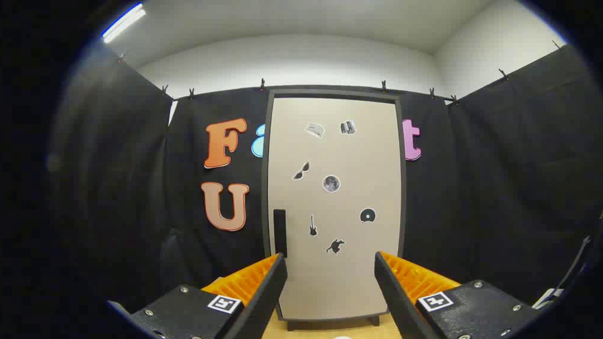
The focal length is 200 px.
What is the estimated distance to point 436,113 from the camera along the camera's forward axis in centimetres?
103.5

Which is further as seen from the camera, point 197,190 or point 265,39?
point 265,39

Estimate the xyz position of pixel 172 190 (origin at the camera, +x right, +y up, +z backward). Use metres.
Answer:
(-0.800, -0.135, -0.999)

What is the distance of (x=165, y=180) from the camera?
0.997m

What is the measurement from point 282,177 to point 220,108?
35.18 inches

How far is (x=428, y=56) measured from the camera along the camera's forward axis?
4.429 ft

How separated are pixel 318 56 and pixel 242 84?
0.649 metres

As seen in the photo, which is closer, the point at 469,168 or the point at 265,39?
the point at 469,168

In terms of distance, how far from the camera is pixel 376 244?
17.08 inches

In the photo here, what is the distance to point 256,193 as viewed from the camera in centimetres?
97.2

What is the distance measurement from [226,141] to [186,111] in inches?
17.55

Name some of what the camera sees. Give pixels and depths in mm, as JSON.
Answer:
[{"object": "tall beige shoe cabinet door", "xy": [336, 208], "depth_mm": 452}]

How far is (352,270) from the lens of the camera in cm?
43.2

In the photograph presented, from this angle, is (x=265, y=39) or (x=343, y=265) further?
(x=265, y=39)

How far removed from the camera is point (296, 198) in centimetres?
46.0

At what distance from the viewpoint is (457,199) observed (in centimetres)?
92.3

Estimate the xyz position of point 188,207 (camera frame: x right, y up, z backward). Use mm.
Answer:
(-678, -247, -1003)

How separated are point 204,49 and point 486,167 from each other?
240.1cm
